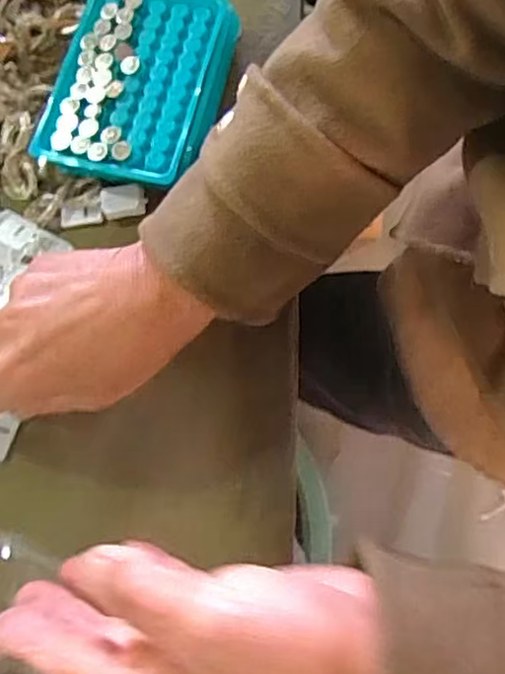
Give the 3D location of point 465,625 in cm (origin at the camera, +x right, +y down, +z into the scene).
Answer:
(7.6, 9.8, 24.5)

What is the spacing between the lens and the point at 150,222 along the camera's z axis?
32.6 centimetres

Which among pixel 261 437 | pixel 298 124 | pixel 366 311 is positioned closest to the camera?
pixel 298 124

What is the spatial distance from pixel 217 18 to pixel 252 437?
10.32 inches

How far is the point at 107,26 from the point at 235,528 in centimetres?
31.6

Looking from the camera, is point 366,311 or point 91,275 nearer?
point 91,275

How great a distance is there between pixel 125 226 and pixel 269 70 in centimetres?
16.3

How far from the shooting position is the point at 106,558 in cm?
26.2

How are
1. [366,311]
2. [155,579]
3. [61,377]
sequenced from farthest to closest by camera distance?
[366,311]
[61,377]
[155,579]

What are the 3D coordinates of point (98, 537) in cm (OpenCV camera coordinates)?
(-8.3, 10.6, 40.2)

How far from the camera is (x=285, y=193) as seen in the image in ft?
0.950

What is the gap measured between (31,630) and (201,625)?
0.088 m

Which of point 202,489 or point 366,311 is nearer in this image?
point 202,489

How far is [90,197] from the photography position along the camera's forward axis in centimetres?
42.0

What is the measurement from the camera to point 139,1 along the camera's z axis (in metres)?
0.396

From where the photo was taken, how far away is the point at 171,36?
1.299 ft

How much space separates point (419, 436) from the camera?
573 mm

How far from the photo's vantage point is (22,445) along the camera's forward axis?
41.6cm

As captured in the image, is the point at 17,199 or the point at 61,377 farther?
the point at 17,199

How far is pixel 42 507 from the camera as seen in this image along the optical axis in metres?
0.409

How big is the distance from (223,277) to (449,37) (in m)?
0.150

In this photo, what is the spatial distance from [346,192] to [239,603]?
0.561ft

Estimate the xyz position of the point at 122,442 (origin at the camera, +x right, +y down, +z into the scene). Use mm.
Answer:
(-74, 57, 412)
